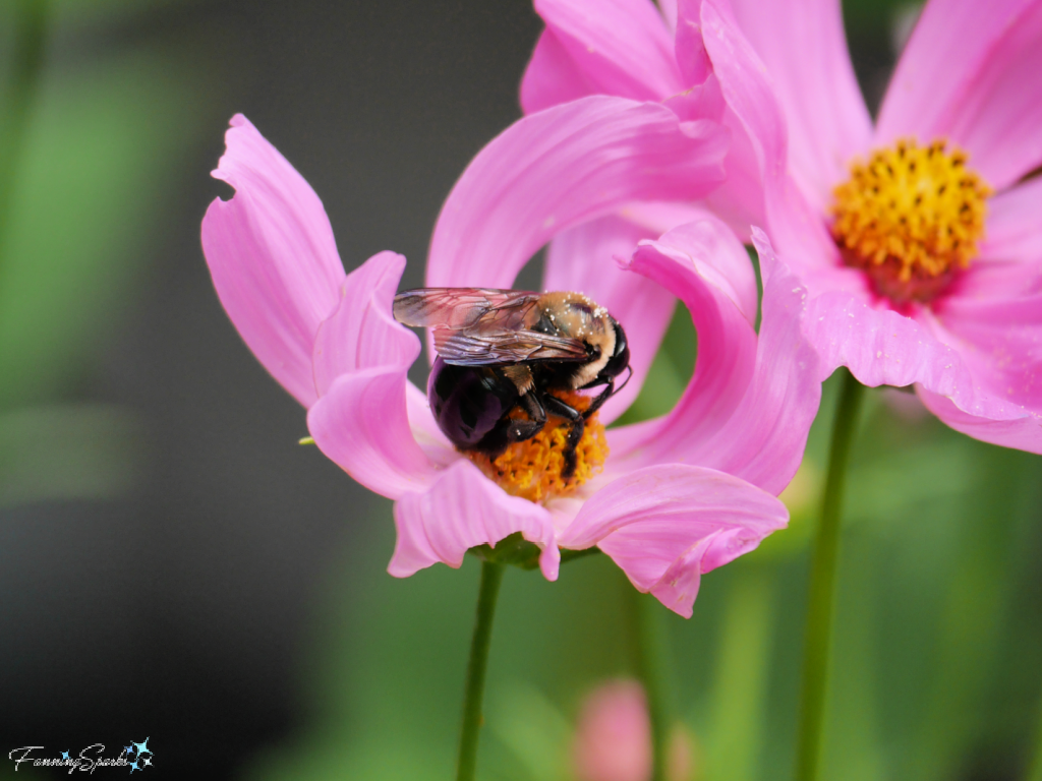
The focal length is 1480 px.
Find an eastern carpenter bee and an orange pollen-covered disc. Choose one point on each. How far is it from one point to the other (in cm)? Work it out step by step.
Eastern carpenter bee: pixel (513, 362), depth ≈ 13.9 cm
Orange pollen-covered disc: pixel (911, 219), depth ≈ 15.0 cm
Gap in the image plane ≈ 4.3 cm
Depth gap = 15.0 − 13.9 = 1.1 cm
Total distance = √(gap in the image plane² + depth gap²) = √(4.3² + 1.1²) = 4.4 cm
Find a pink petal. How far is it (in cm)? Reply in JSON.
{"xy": [565, 182], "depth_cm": 13.0}
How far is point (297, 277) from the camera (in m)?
0.120
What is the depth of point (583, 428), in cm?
14.5
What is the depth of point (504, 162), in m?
0.127
